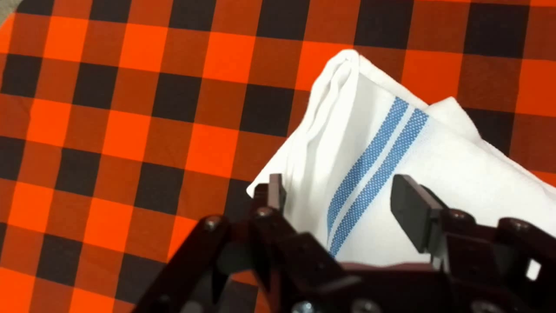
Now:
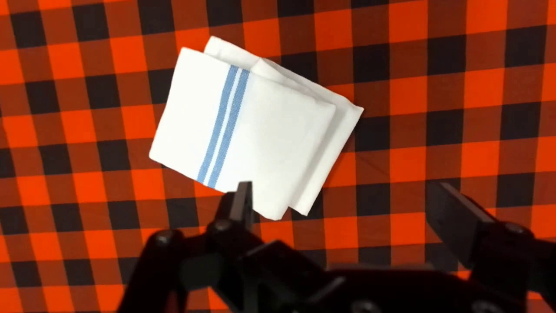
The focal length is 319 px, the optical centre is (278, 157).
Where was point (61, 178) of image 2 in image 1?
[75, 199]
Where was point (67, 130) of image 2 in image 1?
[108, 135]
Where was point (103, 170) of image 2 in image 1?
[136, 205]
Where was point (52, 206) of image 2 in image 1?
[45, 236]
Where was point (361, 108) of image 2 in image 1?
out of view
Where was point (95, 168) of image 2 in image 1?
[127, 199]
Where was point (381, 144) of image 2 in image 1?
out of view
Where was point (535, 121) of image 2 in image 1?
out of view
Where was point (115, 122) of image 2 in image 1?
[179, 142]
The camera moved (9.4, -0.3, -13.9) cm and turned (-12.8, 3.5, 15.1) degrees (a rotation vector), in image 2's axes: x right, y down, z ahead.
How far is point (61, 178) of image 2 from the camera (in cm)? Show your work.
Match in image 1: (75, 199)
Lens distortion: small
Corrected for the turn = (75, 199) rotated by (12.8, -3.5, -15.1) degrees = (61, 183)
Disparity in y = 183 - 178 = 5 px, too small to triangulate
Depth by eye ≈ 42.4 cm
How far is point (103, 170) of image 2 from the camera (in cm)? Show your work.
Match in image 1: (136, 205)
Lens distortion: small
Corrected for the turn = (136, 205) rotated by (12.8, -3.5, -15.1) degrees = (124, 173)
Disparity in x = 124 - 103 = 21 px
Pixels from centre = 124 - 278 = -154 px
Depth = (focal length · move right - pixels from centre · move ahead) / disparity = (319 · 9.4 - (-154) · (-13.9)) / 21 = (2998.6 - 2140.6) / 21 = 858 / 21 = 40.9 cm
